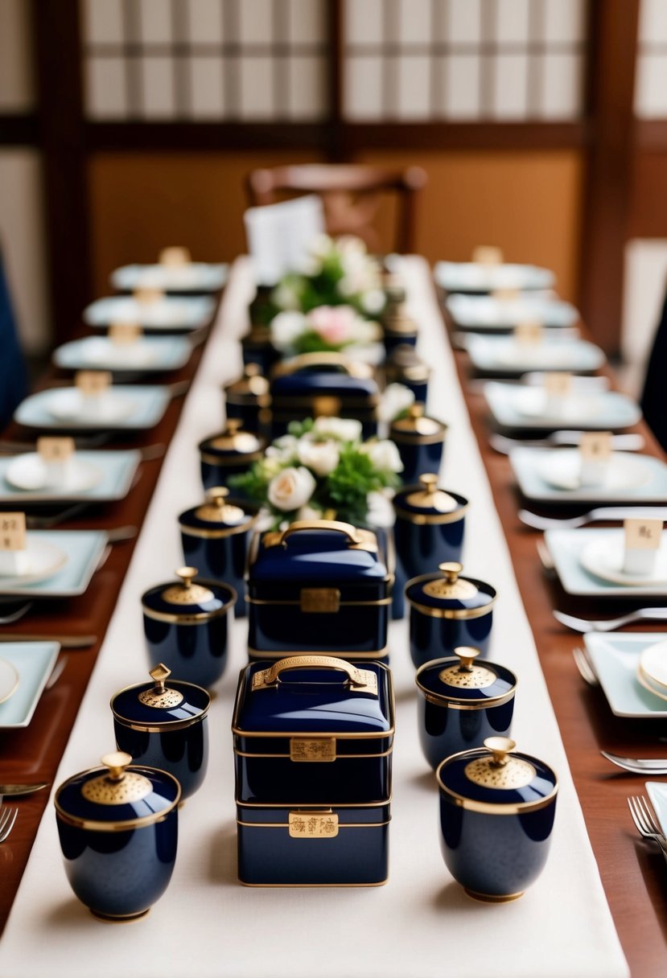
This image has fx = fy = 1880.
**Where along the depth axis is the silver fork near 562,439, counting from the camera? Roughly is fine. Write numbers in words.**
Two hundred thirty-nine centimetres

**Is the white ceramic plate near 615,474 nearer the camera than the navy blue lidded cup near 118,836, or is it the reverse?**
The navy blue lidded cup

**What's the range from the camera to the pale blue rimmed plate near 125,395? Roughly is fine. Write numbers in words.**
Two hundred fifty-seven centimetres

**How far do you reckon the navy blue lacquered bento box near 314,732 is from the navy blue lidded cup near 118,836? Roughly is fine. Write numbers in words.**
Eighteen centimetres

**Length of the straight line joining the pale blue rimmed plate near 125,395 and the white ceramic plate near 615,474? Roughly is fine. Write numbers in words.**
Seventy-one centimetres

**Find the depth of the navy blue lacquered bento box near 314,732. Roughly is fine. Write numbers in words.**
One hundred fifty-three centimetres

